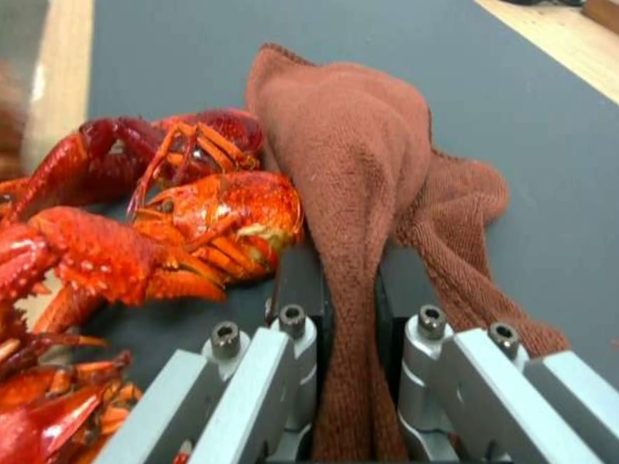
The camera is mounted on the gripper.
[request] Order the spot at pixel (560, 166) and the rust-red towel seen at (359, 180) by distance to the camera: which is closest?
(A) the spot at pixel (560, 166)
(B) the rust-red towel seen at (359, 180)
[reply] B
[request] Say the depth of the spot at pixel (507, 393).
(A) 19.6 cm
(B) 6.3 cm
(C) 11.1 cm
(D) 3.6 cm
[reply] B
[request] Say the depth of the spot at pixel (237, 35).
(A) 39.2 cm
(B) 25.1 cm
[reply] B
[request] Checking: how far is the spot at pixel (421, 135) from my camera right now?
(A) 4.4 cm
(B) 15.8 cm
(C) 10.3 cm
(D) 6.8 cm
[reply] B
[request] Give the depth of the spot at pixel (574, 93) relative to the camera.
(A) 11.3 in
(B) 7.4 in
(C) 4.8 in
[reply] A
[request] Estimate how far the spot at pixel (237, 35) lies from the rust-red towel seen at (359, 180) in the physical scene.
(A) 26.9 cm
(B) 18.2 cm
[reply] B
